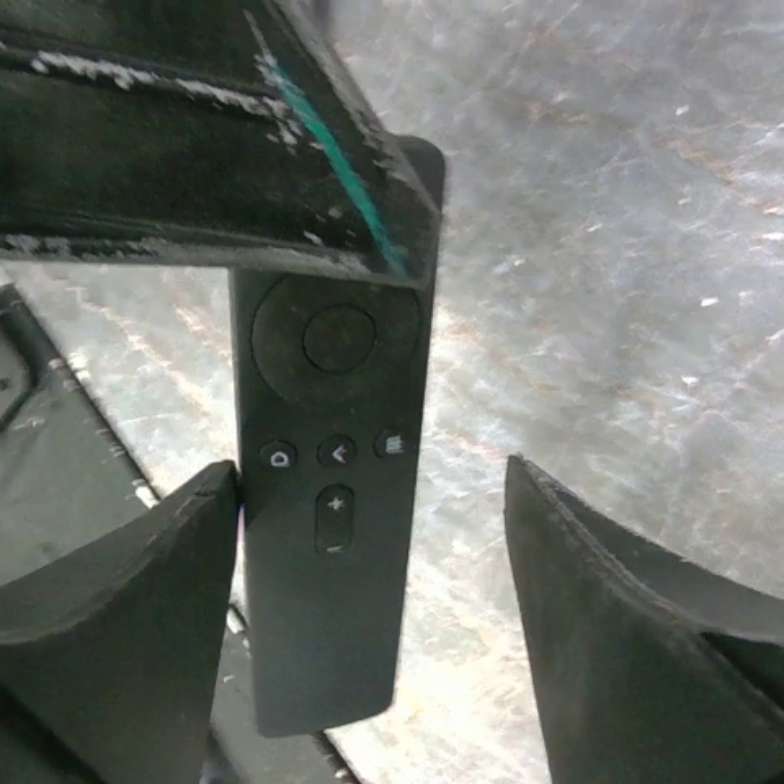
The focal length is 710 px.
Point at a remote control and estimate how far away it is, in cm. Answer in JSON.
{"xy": [332, 335], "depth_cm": 12.9}
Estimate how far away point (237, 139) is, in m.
0.101
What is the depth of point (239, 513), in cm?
14.7
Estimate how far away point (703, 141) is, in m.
0.227
